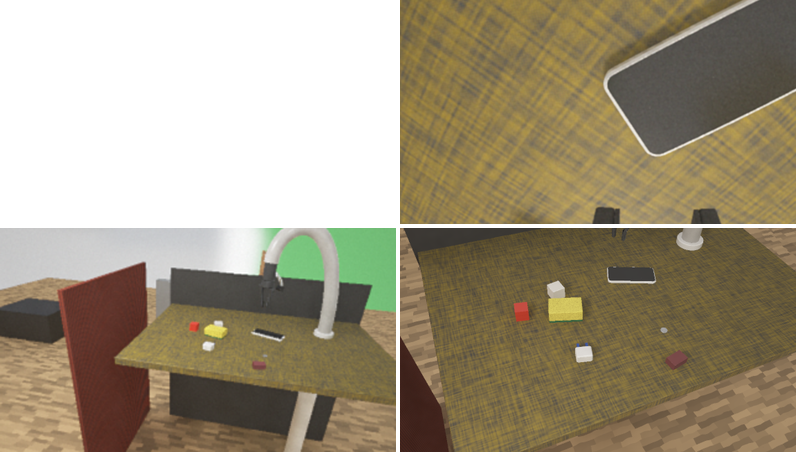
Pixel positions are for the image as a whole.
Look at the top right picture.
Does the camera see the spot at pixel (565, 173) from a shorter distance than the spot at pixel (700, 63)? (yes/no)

No

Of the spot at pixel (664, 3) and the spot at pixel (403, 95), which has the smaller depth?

The spot at pixel (664, 3)

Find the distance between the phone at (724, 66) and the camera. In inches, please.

Roughly 7.7 inches

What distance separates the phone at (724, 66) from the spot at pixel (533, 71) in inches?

Roughly 4.8 inches

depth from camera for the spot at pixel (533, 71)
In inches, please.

Roughly 8.6 inches

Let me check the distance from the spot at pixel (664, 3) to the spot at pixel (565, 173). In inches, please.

Roughly 5.7 inches

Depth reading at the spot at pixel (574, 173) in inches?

Roughly 10.1 inches

